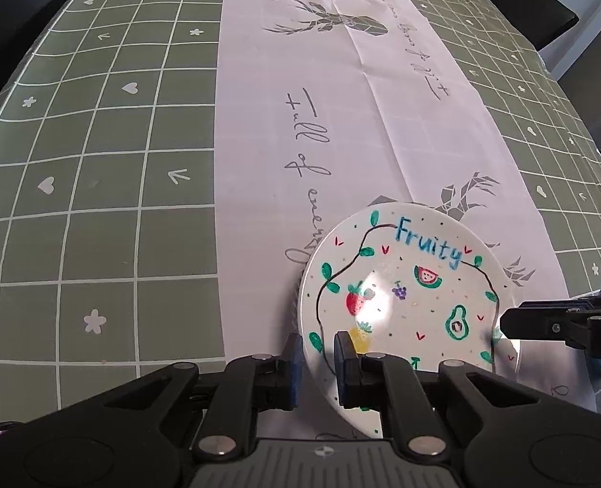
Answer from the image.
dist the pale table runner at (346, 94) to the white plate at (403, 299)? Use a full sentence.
The distance separating the pale table runner at (346, 94) and the white plate at (403, 299) is roughly 20.1 cm.
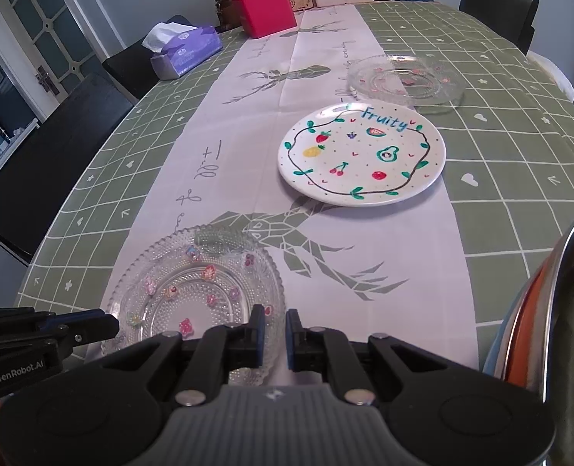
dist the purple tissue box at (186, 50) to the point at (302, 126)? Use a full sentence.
The distance separating the purple tissue box at (186, 50) and the point at (302, 126) is roughly 47.5 cm.
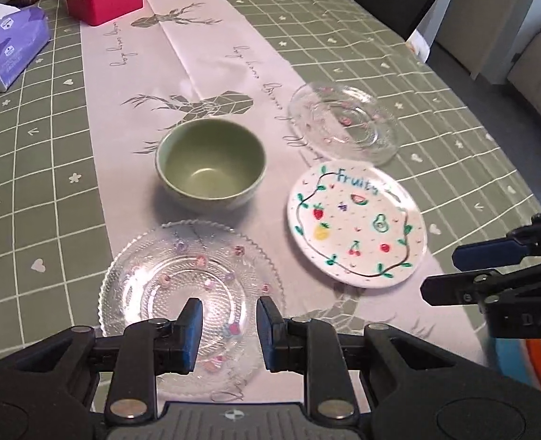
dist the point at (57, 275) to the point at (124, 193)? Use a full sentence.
The distance separating the point at (57, 275) and the point at (124, 193) is roughly 10.7 cm.
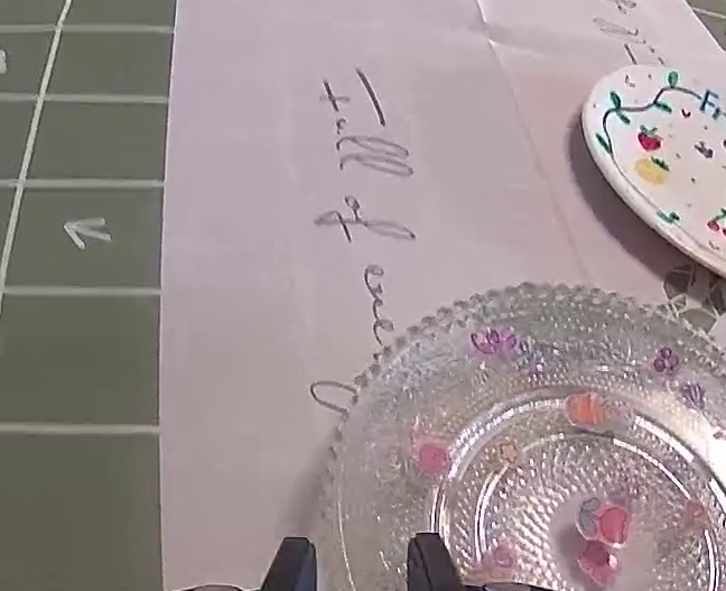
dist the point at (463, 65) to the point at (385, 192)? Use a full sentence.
The distance separating the point at (463, 65) and the point at (385, 192) is roughly 10.1 cm.
